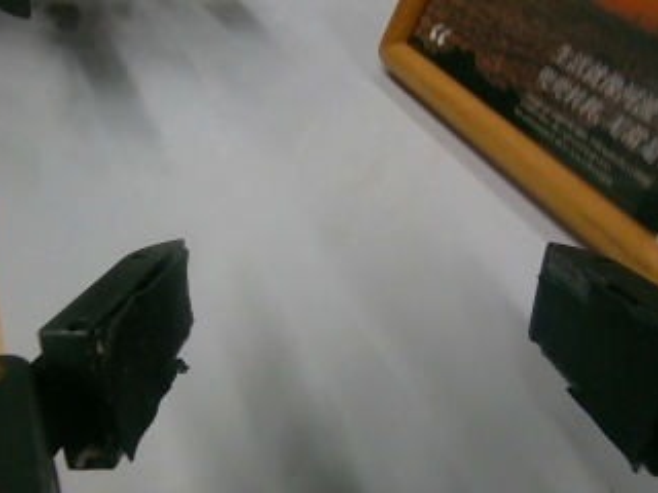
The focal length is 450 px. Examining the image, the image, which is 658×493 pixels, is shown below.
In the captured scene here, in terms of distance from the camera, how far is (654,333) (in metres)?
0.07

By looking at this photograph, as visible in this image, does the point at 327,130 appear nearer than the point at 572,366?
No

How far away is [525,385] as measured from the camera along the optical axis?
0.14 meters

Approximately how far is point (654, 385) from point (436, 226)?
115 millimetres

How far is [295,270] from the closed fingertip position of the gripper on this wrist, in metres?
0.06

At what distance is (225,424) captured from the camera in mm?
135

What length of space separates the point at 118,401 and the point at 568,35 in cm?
18.3

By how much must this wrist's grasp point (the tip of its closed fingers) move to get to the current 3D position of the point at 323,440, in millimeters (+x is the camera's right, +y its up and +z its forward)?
(-7, -51, 20)

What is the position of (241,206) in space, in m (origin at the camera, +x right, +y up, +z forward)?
(-0.037, 0.017, 0.185)

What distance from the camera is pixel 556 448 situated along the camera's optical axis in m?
0.13

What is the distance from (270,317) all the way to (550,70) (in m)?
0.14

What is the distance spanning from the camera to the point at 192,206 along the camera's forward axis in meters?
0.19

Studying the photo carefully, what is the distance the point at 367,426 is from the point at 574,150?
4.88 inches

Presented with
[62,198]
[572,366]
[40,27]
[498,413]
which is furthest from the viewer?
[40,27]

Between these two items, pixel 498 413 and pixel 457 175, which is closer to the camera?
pixel 498 413

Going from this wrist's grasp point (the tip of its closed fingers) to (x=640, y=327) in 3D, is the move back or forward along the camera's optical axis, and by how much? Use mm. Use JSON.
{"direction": "back", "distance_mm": 43}

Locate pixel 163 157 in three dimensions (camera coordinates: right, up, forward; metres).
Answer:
(-0.076, 0.041, 0.203)

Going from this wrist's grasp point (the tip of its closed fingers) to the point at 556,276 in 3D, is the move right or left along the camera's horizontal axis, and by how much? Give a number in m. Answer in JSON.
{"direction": "right", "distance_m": 0.039}

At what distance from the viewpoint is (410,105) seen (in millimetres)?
222

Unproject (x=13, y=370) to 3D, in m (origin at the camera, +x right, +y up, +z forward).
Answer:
(-0.043, -0.017, 0.060)

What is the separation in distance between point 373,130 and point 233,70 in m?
0.09

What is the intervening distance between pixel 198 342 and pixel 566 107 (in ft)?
0.52

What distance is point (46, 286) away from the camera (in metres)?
0.16

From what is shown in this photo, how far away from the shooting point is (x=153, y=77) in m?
0.24

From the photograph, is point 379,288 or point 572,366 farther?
point 379,288

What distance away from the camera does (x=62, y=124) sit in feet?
0.71

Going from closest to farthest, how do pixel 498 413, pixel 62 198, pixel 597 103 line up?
pixel 498 413, pixel 597 103, pixel 62 198
